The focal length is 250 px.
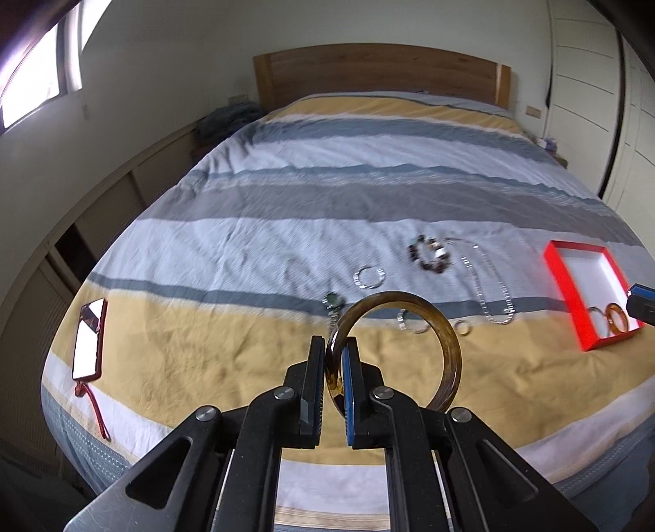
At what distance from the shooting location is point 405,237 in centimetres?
39.2

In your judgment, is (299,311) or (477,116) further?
(477,116)

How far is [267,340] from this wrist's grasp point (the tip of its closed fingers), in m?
0.167

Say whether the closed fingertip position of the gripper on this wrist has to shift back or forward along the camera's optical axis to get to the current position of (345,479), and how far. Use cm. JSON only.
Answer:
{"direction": "forward", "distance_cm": 4.4}

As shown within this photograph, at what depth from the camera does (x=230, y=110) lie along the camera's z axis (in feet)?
4.562

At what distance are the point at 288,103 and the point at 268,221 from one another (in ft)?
5.028

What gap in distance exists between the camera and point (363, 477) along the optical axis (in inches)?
6.90

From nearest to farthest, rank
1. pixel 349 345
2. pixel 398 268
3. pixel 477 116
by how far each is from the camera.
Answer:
pixel 349 345
pixel 398 268
pixel 477 116

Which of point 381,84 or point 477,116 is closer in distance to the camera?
point 477,116

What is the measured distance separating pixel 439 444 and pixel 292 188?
55.7cm

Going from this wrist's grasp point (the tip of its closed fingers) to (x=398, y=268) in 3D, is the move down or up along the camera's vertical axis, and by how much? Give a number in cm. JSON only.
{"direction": "up", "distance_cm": 4.9}

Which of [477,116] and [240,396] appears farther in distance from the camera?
[477,116]

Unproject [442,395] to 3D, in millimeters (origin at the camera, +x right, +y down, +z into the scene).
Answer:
(58, 62, 115)

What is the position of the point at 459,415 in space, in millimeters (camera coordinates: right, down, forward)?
(40, 43, 63)

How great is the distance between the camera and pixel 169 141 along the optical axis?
117.1cm

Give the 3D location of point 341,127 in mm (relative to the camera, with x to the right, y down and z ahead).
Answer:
(37, -644, 943)

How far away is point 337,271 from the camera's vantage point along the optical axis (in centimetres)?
35.2

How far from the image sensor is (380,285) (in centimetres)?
33.1

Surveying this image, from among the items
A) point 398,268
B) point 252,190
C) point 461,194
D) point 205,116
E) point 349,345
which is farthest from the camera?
point 205,116

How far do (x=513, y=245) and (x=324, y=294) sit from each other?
13.51 inches

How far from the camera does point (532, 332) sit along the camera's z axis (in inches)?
9.70

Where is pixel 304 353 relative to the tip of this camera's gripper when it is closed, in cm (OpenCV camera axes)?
(-3.1, 4.7, 13.7)

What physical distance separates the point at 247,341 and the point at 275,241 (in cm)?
18.8

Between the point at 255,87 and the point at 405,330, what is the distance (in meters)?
1.954

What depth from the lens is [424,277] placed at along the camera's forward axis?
1.091ft

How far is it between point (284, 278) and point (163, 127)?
5.028 feet

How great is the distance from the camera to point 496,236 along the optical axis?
1.259 feet
